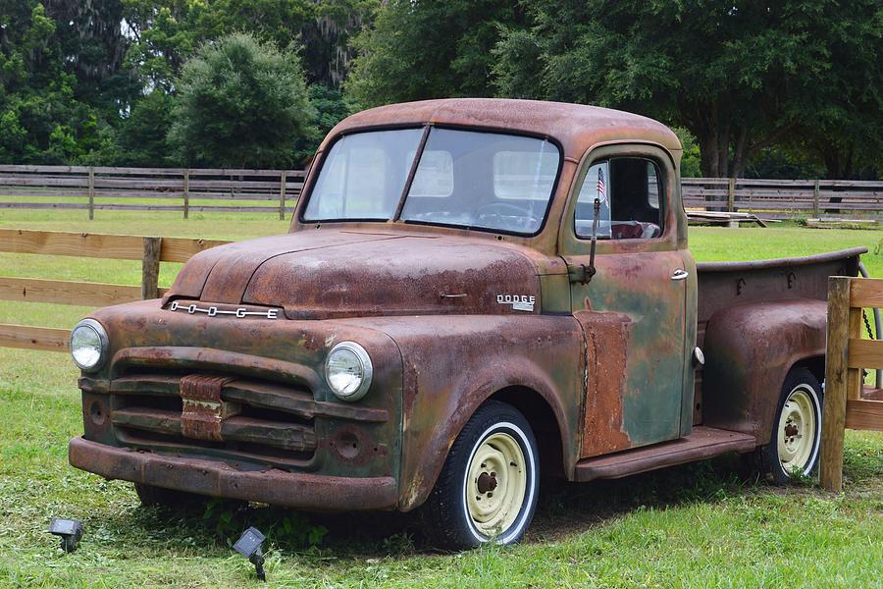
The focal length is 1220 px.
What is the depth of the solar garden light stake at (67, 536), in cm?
493.0
